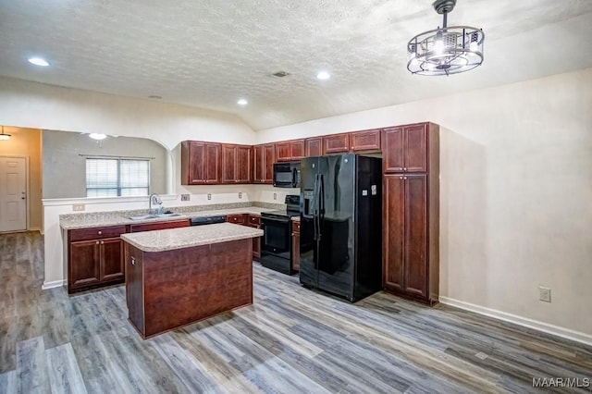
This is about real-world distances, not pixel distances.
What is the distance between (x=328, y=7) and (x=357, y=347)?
110 inches

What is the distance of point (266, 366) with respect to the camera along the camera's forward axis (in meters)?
2.56

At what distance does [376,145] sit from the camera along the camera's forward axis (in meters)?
4.23

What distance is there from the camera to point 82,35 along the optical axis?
9.19 ft

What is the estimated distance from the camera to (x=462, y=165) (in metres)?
3.75

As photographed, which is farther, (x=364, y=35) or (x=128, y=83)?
(x=128, y=83)

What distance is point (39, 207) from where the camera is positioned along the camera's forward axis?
28.1 ft

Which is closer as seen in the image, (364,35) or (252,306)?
(364,35)

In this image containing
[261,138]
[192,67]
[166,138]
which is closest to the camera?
[192,67]

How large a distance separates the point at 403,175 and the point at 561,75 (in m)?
1.74

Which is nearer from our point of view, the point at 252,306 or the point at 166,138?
the point at 252,306

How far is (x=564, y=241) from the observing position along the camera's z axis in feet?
10.1

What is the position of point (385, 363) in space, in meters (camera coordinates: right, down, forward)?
(0.73, 1.37, 2.61)

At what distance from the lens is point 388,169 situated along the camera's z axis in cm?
410

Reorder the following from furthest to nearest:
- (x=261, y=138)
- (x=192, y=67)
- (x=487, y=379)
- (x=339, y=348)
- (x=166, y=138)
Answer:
(x=261, y=138), (x=166, y=138), (x=192, y=67), (x=339, y=348), (x=487, y=379)

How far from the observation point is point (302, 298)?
4.06 meters

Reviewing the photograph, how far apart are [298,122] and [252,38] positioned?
2947 mm

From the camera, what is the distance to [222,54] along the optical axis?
3213mm

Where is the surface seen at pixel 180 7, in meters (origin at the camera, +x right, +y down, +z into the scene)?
(-0.84, -1.38, 2.34)

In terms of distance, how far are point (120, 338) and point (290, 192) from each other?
143 inches

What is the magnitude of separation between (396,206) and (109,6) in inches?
137

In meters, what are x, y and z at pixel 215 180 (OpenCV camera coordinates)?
(-1.47, -0.29, 5.79)

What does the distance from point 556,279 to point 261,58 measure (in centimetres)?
368
